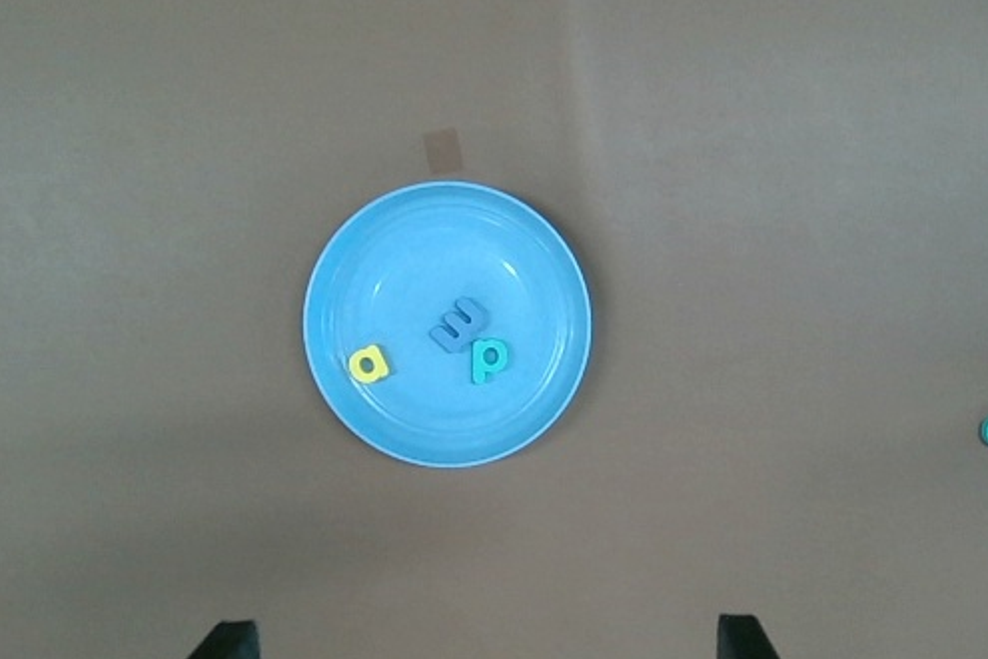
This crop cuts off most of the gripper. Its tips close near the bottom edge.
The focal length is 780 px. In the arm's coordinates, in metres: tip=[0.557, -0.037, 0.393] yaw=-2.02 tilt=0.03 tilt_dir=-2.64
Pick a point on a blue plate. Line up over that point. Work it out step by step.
Blue plate: at (436, 256)
Where the gripper would land: (512, 368)
Error right in the image: about -0.052 m
Error up in the image: about 0.082 m
Image right, in the arm's axes = (cos(yaw), sin(yaw)) = (cos(-2.02), sin(-2.02)) = (-0.434, -0.901)
Image up, in the arm's axes = (-sin(yaw), cos(yaw)) = (0.901, -0.434)
Move = error right * image right + error up * image up = -0.052 * (-0.434, -0.901) + 0.082 * (0.901, -0.434) = (0.096, 0.011) m
New position = tip + move = (0.557, -0.037) + (0.096, 0.011) = (0.653, -0.026) m
Length of the move = sqrt(0.096^2 + 0.011^2) = 0.097 m
Lined up before moving (within 0.02 m)? 0.097 >= 0.02, so no
